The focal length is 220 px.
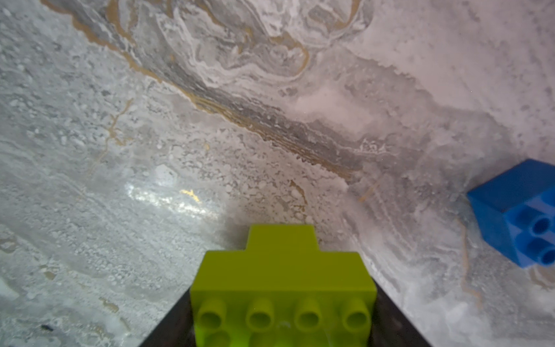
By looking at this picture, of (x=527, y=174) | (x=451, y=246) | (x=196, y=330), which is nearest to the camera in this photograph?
(x=196, y=330)

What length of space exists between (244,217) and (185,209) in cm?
2.9

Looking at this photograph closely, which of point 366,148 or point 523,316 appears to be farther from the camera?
point 523,316

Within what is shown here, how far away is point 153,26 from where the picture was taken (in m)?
0.085

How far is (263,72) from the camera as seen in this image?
91mm

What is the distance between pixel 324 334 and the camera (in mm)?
68

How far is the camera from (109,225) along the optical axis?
0.112 metres

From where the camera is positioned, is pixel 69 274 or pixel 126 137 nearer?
pixel 126 137

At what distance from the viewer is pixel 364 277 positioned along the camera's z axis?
0.253 feet

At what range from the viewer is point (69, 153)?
101mm

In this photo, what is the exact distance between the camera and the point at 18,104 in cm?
9.4

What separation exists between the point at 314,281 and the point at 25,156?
0.442ft

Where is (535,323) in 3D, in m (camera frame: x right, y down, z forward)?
(0.158, 0.085, 0.137)

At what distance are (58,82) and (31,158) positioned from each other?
3.7 cm

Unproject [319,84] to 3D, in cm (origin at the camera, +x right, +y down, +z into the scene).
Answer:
(1.8, -3.5, 9.2)

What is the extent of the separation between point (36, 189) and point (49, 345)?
96 mm

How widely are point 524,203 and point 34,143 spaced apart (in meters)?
0.210

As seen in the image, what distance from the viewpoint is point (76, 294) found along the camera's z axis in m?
0.126

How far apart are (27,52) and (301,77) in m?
0.110

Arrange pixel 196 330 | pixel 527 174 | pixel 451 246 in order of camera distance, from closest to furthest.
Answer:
1. pixel 196 330
2. pixel 527 174
3. pixel 451 246

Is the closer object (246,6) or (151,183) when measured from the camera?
(246,6)

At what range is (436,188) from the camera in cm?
10.8

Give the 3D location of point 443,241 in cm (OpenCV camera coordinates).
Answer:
(8.8, 3.3, 11.8)
